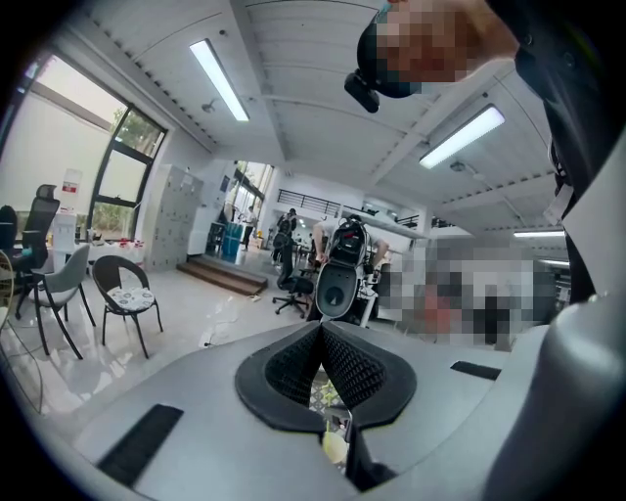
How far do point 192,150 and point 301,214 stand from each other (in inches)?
144.40

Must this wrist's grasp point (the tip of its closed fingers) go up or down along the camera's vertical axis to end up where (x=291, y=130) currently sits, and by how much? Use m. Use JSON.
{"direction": "up", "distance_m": 1.951}

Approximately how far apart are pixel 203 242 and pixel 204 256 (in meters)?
0.331

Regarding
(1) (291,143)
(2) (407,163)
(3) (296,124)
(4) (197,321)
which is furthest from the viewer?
(1) (291,143)

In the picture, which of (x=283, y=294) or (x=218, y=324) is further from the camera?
(x=283, y=294)

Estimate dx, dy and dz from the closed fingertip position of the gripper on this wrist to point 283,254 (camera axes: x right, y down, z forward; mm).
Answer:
(-476, 30, 2054)

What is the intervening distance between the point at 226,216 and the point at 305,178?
9.861 ft

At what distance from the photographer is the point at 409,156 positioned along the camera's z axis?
72.06 inches

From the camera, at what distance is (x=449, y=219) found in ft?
9.541

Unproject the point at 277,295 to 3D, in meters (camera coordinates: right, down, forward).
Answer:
(-0.679, 0.833, 2.577)

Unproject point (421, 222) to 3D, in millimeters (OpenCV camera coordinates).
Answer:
(2394, -602, 2880)

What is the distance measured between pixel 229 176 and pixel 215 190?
675 millimetres

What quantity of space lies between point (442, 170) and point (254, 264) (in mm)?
4260

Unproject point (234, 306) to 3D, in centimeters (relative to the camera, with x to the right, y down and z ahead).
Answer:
(-109.6, 78.6, 179.7)

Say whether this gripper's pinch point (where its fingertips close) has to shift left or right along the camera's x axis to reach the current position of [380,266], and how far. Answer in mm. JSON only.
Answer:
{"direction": "right", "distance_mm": 940}

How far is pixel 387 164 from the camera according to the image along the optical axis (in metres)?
2.099

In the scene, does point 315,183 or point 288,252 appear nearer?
point 288,252

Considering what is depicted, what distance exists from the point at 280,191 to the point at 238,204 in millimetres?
1580

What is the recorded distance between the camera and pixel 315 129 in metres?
1.863

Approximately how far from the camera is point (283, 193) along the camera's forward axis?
200.10 inches

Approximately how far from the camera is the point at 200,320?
1.293 meters

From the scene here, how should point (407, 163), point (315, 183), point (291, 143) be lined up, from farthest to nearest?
point (315, 183)
point (291, 143)
point (407, 163)

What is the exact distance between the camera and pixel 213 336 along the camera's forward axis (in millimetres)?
1177

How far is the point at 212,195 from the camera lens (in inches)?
127.86

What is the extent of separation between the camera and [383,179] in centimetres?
279.5

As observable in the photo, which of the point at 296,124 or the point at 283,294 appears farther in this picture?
the point at 283,294

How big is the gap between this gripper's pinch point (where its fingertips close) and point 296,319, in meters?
2.104
